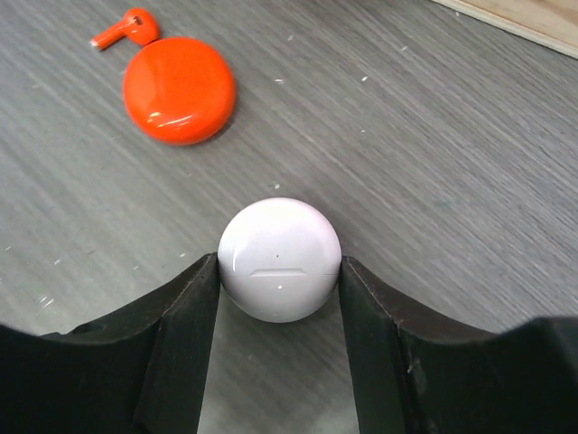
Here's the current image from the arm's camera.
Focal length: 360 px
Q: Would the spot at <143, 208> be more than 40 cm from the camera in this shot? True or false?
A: false
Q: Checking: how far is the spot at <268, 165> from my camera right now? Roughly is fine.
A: 17 cm
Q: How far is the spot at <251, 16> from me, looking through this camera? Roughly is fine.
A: 18 cm
